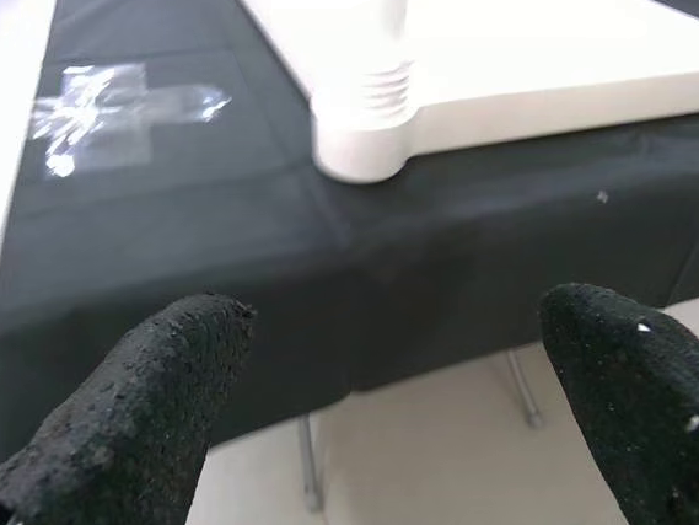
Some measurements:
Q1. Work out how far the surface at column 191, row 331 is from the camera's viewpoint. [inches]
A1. Close to 3 in.

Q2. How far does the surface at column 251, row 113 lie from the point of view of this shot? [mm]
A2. It's roughly 324 mm from the lens.

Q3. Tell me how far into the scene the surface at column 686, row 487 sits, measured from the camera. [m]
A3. Roughly 0.06 m from the viewpoint.

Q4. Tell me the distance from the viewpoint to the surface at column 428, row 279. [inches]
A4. 10 in.

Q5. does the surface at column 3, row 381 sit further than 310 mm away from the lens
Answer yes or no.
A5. no

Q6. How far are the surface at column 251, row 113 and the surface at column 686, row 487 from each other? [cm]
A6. approx 31 cm

